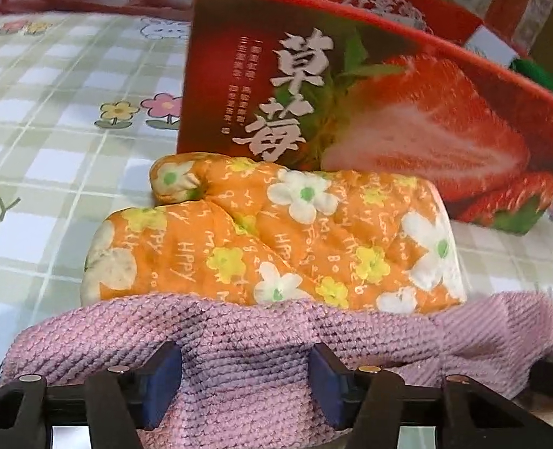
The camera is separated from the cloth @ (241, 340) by 145 mm.
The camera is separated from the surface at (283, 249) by 235 mm.
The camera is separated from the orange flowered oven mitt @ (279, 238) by 237 mm.
